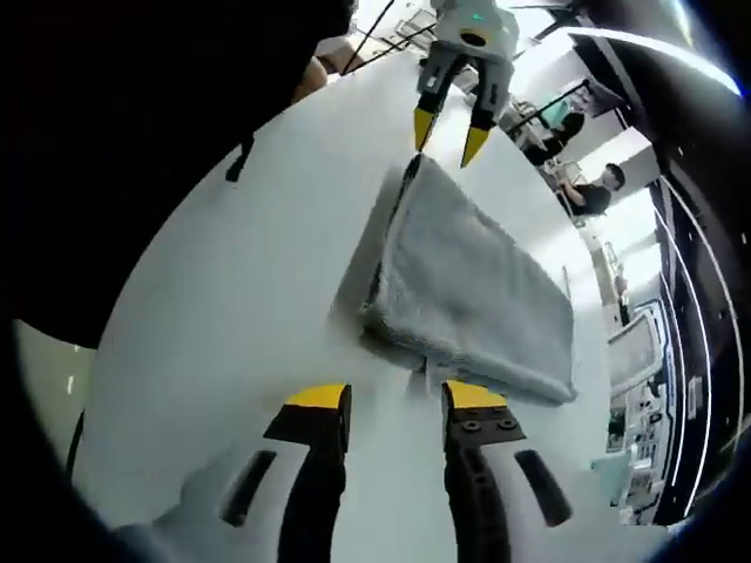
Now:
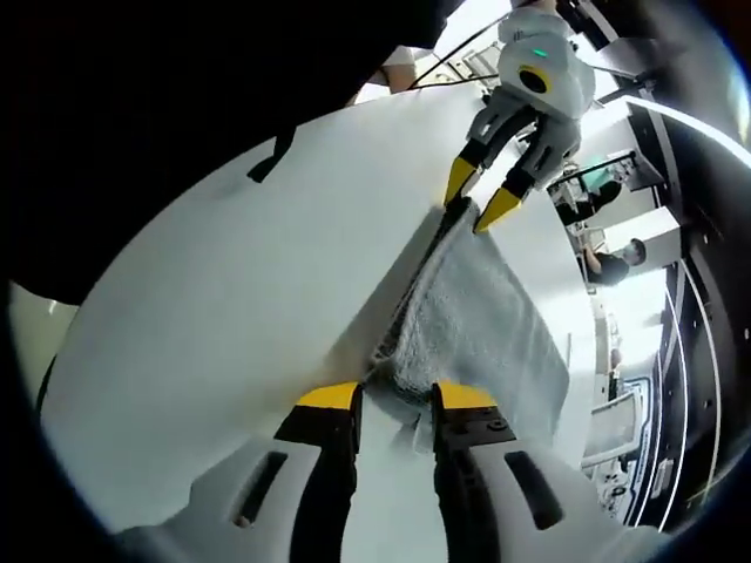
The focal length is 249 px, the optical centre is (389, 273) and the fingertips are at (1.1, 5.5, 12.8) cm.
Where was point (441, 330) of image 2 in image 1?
[424, 276]
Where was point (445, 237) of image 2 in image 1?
[406, 193]
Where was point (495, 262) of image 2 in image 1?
[464, 206]
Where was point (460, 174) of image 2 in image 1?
[423, 122]
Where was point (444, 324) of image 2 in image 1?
[425, 271]
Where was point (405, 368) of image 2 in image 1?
[392, 311]
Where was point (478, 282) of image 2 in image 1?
[451, 228]
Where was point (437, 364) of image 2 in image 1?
[425, 307]
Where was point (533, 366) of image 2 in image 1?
[530, 302]
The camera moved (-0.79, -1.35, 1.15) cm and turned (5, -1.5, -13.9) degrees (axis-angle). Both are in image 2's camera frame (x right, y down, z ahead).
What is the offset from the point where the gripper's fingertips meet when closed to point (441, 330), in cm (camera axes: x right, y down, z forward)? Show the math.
In image 1: (424, 276)
Lens distortion: small
With the camera's turn undone = (424, 276) rotated by (-5, 1.5, 13.9) degrees = (426, 307)
Disparity in y = 307 − 330 = -23 px
Pixels from centre = 307 − 273 = 34 px
Depth = (focal length × move down − pixels from centre × move ahead) / disparity = (249 × (-1.35) − 34 × 1.15) / (-23) = (-336.15 − 39.1) / (-23) = -375.25 / (-23) = 16.3 cm
Right of the camera ≈ 3.6 cm
Down from the camera ≈ 3.9 cm
Offset = (right, down, depth) − fingertips = (3.6, 3.9, 16.3) − (1.1, 5.5, 12.8) = (2.5, -1.6, 3.5) cm
Between the fingers? no
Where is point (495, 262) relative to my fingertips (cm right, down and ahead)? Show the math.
In image 1: (464, 206)
Lens distortion: too large to triangulate
Depth by eye ≈ 22.5 cm
Right of the camera ≈ 10.3 cm
Down from the camera ≈ -1.1 cm
Offset = (right, down, depth) − fingertips = (10.3, -1.1, 22.5) − (1.1, 5.5, 12.8) = (9.2, -6.6, 9.7) cm
Between the fingers? no
